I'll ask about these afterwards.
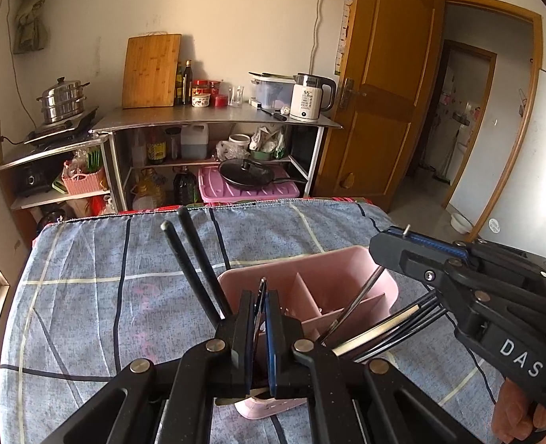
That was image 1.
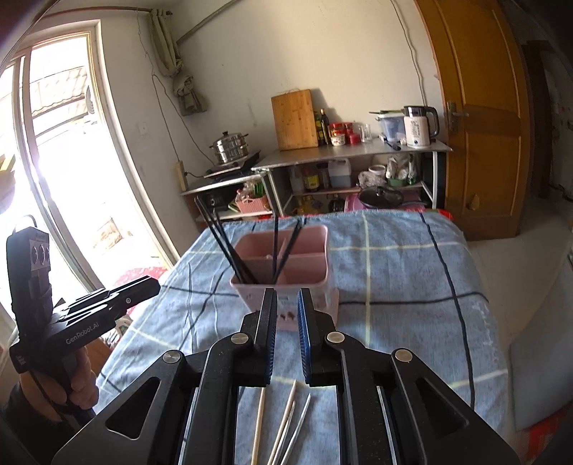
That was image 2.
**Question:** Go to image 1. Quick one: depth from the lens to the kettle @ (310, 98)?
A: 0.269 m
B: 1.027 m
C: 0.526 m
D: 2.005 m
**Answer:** B: 1.027 m

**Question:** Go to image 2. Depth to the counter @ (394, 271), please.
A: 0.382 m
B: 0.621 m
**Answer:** A: 0.382 m

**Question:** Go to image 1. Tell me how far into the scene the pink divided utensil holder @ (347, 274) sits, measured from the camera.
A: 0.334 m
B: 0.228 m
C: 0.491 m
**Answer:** B: 0.228 m

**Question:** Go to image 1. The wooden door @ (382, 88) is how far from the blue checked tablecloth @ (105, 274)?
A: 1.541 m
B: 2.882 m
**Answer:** A: 1.541 m

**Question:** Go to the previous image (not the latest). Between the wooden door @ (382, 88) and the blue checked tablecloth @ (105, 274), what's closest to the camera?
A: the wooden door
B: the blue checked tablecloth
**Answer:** B: the blue checked tablecloth

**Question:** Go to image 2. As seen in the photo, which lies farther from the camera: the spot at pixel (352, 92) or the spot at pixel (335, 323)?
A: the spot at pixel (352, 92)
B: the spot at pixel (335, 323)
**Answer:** A: the spot at pixel (352, 92)

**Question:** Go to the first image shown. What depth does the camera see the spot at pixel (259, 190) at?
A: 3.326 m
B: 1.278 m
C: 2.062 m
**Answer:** B: 1.278 m

